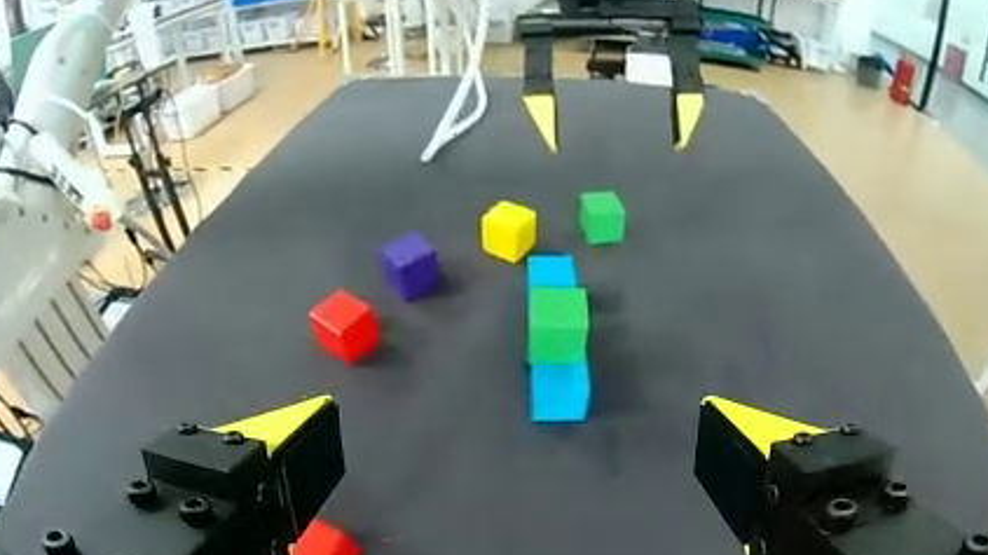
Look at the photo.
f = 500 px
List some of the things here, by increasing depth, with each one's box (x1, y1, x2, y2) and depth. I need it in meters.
green cube: [529, 288, 590, 365]; 0.248 m
blue cube: [529, 361, 590, 424]; 0.251 m
red cube: [309, 290, 379, 363]; 0.277 m
blue cube: [527, 255, 578, 288]; 0.325 m
purple cube: [379, 232, 442, 302]; 0.329 m
yellow cube: [482, 201, 536, 262]; 0.368 m
green cube: [581, 192, 625, 246]; 0.389 m
red fire extinguisher: [890, 56, 918, 105]; 3.466 m

